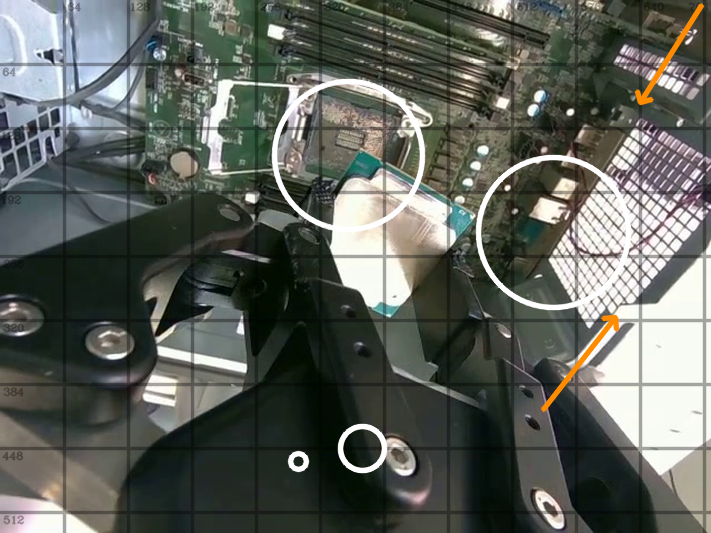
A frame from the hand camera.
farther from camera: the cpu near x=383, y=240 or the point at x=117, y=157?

the point at x=117, y=157

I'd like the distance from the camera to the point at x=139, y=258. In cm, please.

7.7 cm

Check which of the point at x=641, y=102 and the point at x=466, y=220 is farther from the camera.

the point at x=641, y=102

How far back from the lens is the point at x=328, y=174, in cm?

32.8 cm

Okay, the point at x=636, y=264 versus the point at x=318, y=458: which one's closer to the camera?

the point at x=318, y=458

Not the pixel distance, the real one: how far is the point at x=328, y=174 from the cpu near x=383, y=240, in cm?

19.3 cm

